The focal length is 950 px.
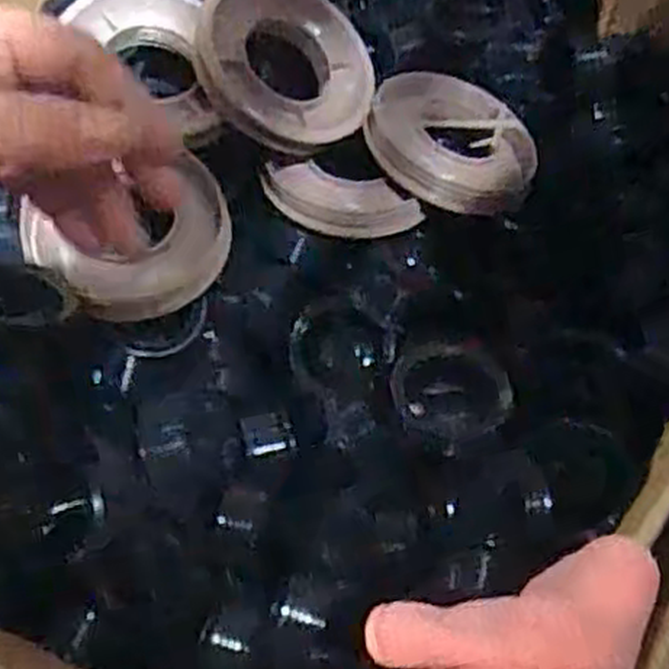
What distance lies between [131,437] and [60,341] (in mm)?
73

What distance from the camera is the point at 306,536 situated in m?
0.523

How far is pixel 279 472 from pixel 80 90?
0.286 m

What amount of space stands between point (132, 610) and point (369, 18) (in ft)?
1.685

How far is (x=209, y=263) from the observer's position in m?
0.585

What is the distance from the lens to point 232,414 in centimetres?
57.7

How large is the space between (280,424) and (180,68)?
29.3 centimetres

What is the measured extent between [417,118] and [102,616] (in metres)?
0.401

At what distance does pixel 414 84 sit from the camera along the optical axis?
2.317ft

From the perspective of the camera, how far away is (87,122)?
1.032 ft

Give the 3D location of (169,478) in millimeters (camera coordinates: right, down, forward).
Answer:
(-95, 84, 544)

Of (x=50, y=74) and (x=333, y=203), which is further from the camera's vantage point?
(x=333, y=203)

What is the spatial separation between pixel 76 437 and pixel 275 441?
0.378ft

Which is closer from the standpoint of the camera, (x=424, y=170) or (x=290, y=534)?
(x=290, y=534)

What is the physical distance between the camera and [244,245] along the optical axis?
63.9cm

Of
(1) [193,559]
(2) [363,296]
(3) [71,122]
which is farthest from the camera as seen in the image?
(2) [363,296]

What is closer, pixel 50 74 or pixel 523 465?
pixel 50 74

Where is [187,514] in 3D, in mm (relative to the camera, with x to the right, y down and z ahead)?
(-83, 103, 532)

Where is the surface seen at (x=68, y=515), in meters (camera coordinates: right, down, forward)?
(-0.149, 0.102, 0.527)

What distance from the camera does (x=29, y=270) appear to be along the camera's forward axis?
576 millimetres

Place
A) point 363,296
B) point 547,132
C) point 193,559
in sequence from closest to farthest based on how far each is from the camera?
point 193,559 → point 363,296 → point 547,132

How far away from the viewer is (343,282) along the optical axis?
0.639m

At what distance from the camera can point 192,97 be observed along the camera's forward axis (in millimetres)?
657
